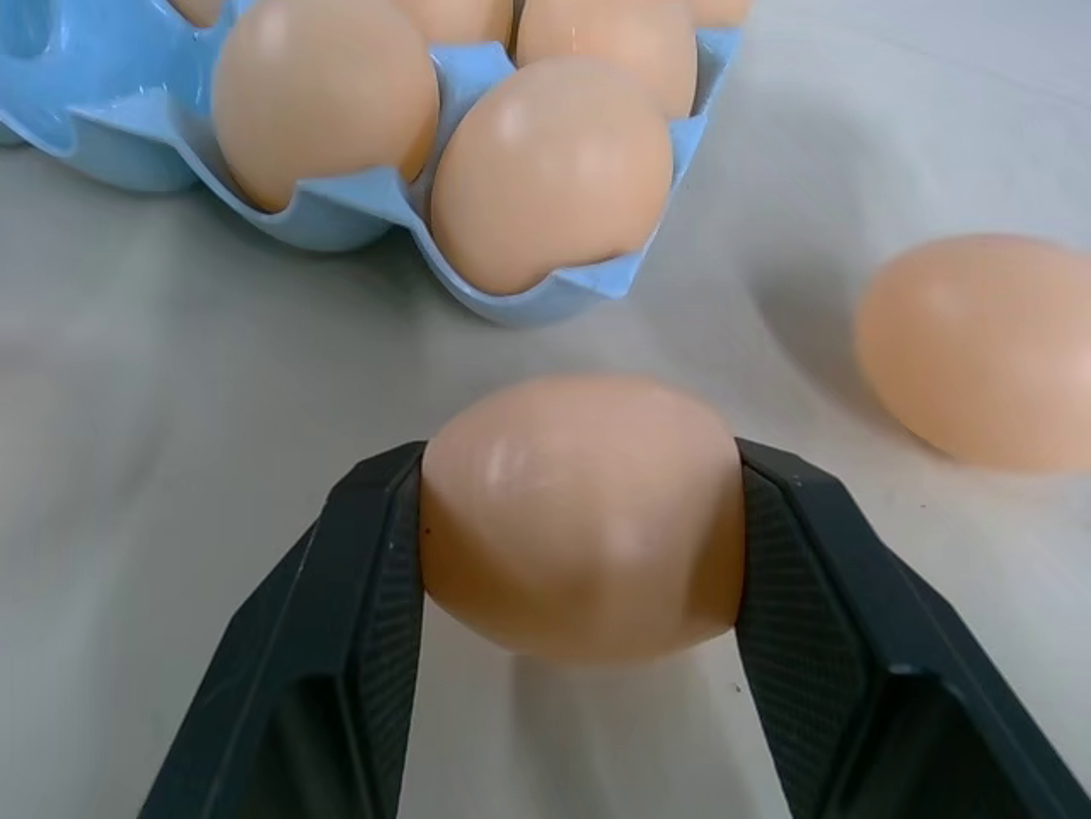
(1) What's the camera depth reading for the loose egg?
Solution: 7.9 cm from the camera.
(2) gripper aperture needed for the loose egg?
Solution: It measures about 4.0 cm.
